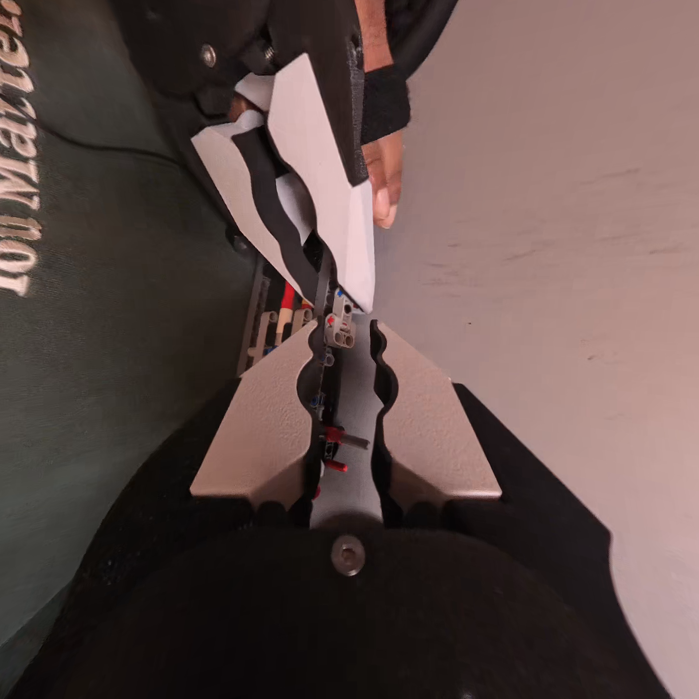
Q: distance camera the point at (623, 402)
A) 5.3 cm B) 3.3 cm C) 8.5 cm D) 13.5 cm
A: D)
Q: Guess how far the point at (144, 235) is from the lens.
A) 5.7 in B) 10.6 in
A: A)
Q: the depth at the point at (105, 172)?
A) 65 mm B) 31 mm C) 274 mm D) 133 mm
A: D)
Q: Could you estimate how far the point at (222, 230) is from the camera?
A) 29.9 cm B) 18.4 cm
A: B)
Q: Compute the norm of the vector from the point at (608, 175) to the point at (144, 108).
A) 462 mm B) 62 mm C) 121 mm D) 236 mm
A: D)
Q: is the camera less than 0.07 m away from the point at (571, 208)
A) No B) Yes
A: A)
